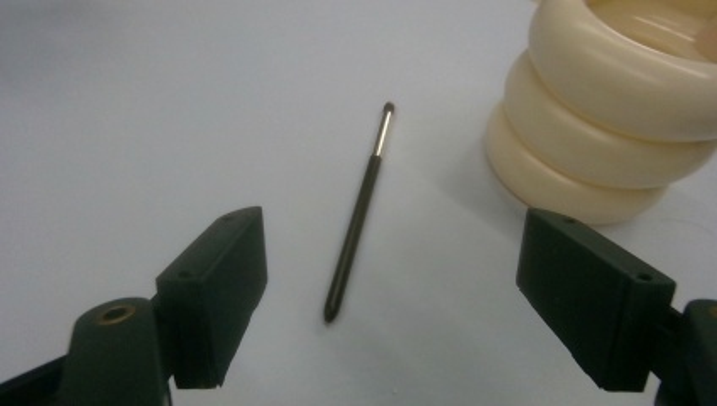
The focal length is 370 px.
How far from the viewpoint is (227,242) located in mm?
78

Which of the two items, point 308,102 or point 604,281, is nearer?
point 604,281

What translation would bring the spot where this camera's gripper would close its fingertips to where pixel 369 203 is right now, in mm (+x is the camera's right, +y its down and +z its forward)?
(-2, -6, 100)

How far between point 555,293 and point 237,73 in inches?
10.35

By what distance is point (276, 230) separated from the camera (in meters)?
0.202

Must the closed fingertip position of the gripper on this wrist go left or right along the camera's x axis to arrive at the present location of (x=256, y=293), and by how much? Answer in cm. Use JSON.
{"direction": "left", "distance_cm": 3.4}

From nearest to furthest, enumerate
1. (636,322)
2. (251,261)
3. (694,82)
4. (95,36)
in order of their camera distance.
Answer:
(636,322) → (251,261) → (694,82) → (95,36)

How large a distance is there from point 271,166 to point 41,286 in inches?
5.11

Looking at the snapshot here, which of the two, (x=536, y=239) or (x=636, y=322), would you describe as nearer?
(x=636, y=322)

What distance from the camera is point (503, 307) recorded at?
0.183m

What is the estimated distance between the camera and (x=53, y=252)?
0.190m

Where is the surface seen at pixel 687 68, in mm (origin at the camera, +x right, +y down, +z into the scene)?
(120, -49, 133)

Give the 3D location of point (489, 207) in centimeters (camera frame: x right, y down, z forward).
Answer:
(7.7, 0.3, 21.6)

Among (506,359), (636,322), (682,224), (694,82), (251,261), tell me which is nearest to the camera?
(636,322)

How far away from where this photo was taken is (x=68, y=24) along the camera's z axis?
304mm

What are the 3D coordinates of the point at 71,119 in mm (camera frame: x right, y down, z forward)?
(-192, -56, 245)

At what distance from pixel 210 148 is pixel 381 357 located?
6.41 inches

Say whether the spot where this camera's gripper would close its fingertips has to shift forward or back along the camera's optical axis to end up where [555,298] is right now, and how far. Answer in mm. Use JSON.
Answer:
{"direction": "back", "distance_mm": 27}

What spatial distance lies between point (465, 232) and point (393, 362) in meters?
0.081

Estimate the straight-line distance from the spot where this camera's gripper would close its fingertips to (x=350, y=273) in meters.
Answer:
0.085

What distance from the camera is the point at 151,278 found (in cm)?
18.4

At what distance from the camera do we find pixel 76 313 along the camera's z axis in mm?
173

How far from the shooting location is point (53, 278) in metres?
0.183

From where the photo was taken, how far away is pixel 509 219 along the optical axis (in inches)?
8.34

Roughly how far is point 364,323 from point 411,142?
122 mm

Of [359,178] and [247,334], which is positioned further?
[359,178]

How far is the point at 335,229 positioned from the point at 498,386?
0.357 ft
